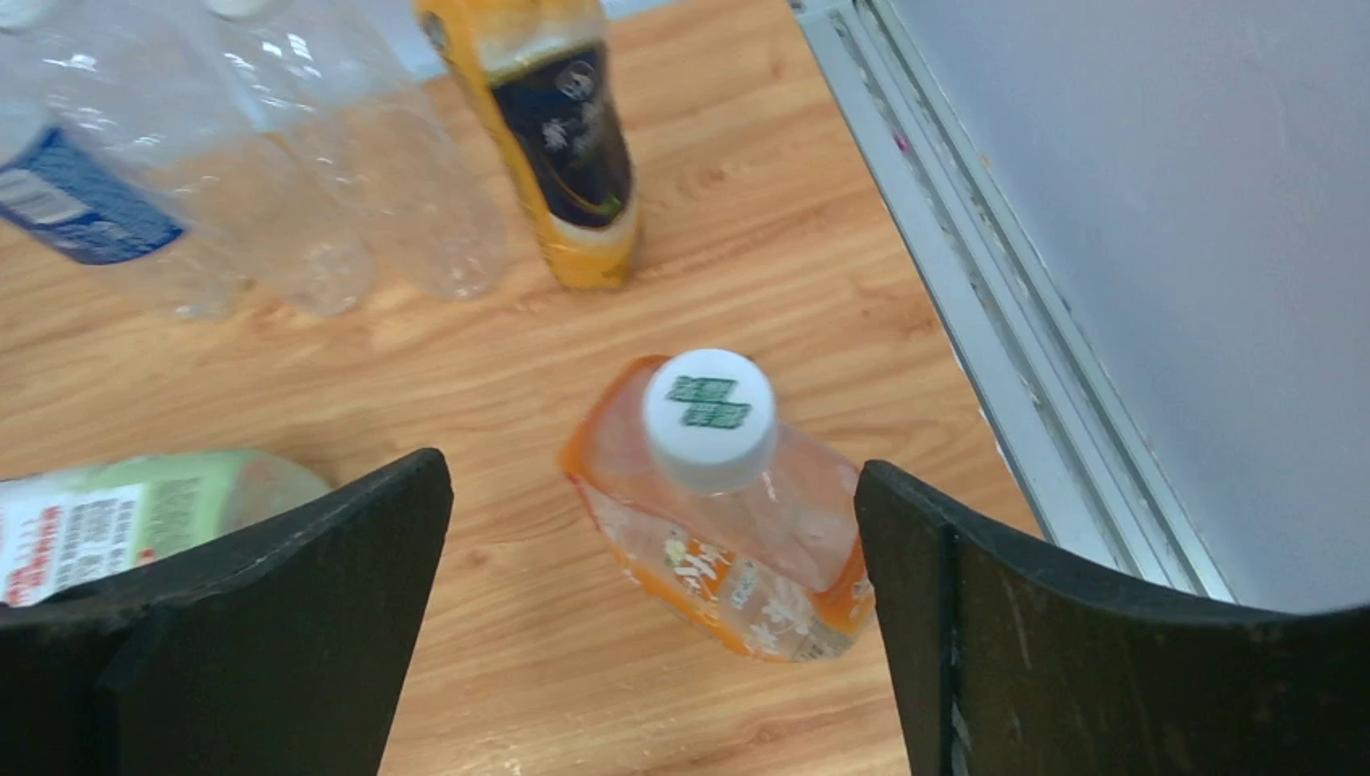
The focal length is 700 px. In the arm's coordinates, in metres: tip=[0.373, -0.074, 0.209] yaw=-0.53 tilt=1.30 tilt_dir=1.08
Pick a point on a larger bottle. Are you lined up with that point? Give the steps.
Larger bottle: pixel (134, 92)
Where the gripper would land if it went straight down: (722, 588)
Offset right in the picture ≈ -0.218 m
Offset up in the picture ≈ 0.172 m
Picture right, in the arm's axes = (cos(yaw), sin(yaw)) = (cos(-0.53), sin(-0.53)) = (0.863, -0.506)
Picture up, in the arm's axes = (-sin(yaw), cos(yaw)) = (0.506, 0.863)
Move = offset right * picture right + offset up * picture up = -0.218 * (0.863, -0.506) + 0.172 * (0.506, 0.863) = (-0.101, 0.259) m
Goal = tip + move = (0.373, -0.074) + (-0.101, 0.259) = (0.272, 0.185) m
Length of the move = sqrt((-0.101)^2 + 0.259^2) = 0.278 m
Lined up (within 0.02 m)? 0.278 >= 0.02, so no
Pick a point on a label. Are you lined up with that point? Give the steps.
Label: pixel (554, 101)
Where the gripper would land if it went straight down: (722, 588)
Offset right in the picture ≈ -0.049 m
Offset up in the picture ≈ 0.163 m
Picture right, in the arm's axes = (cos(yaw), sin(yaw)) = (cos(-0.53), sin(-0.53)) = (0.863, -0.506)
Picture up, in the arm's axes = (-sin(yaw), cos(yaw)) = (0.506, 0.863)
Move = offset right * picture right + offset up * picture up = -0.049 * (0.863, -0.506) + 0.163 * (0.506, 0.863) = (0.040, 0.165) m
Goal = tip + move = (0.373, -0.074) + (0.040, 0.165) = (0.413, 0.091) m
Length of the move = sqrt(0.040^2 + 0.165^2) = 0.170 m
Lined up (within 0.02 m)? 0.170 >= 0.02, so no
